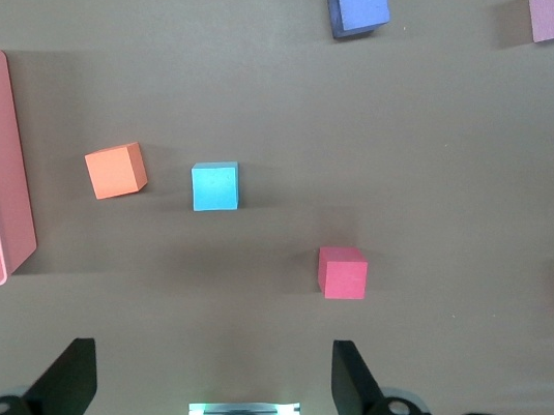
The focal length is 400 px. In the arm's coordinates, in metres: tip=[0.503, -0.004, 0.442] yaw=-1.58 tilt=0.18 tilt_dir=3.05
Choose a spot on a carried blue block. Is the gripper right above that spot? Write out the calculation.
Carried blue block: at (213, 178)
Going straight down, the gripper lands at: (238, 165)
Gap right in the picture ≈ -0.032 m
Gap up in the picture ≈ -0.013 m
Picture right, in the arm's axes = (cos(yaw), sin(yaw)) = (cos(-1.58), sin(-1.58)) = (-0.009, -1.000)
Picture up, in the arm's axes = (-sin(yaw), cos(yaw)) = (1.000, -0.009)
Move = gap right * picture right + gap up * picture up = -0.032 * (-0.009, -1.000) + (-0.013) * (1.000, -0.009) = (-0.013, 0.032) m
New position = tip + move = (0.503, -0.004) + (-0.013, 0.032) = (0.490, 0.028) m
Length of the move = sqrt((-0.013)^2 + 0.032^2) = 0.035 m
Lined up (within 0.02 m)? 0.035 >= 0.02, so no
